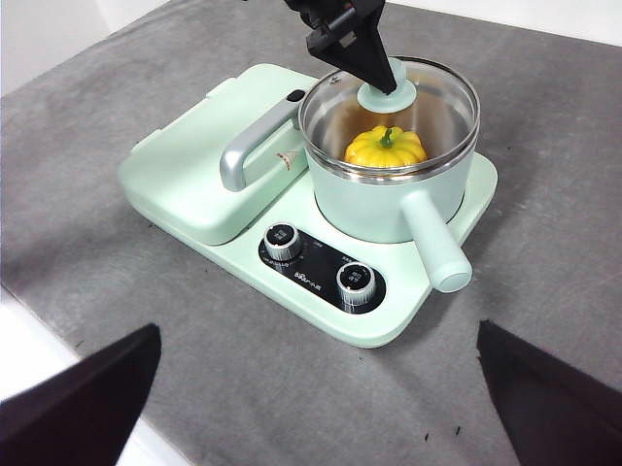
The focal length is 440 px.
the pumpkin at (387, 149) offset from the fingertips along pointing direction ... 316mm
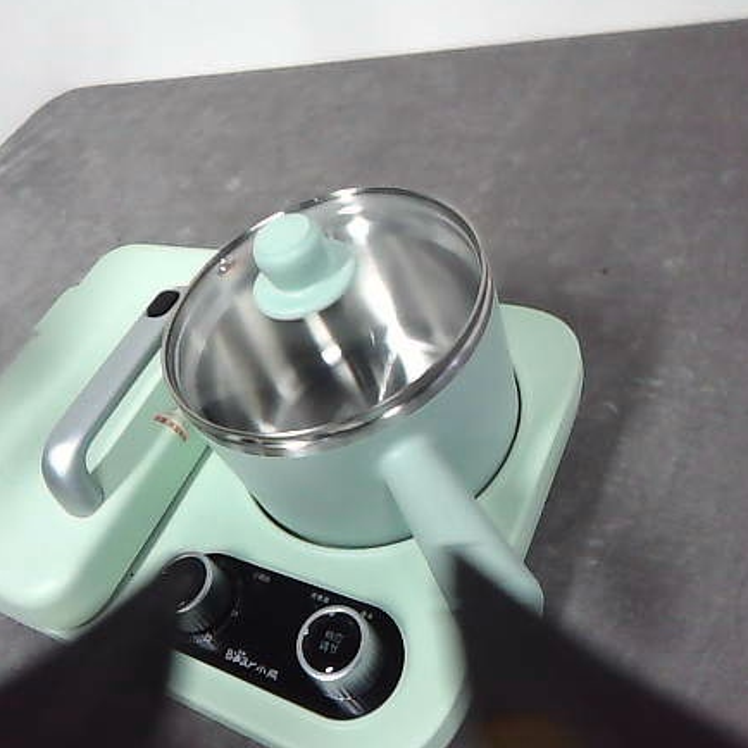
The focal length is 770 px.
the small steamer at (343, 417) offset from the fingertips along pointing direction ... 181mm
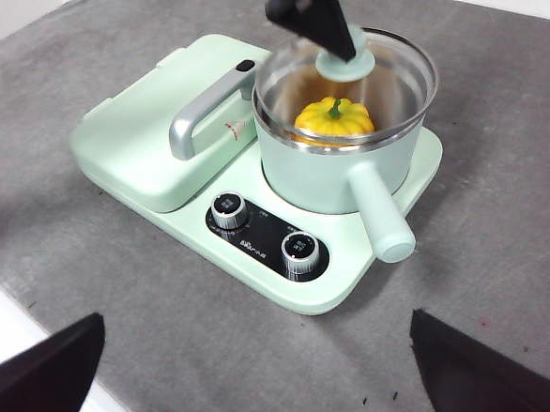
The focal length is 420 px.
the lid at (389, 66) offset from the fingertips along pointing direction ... 315mm
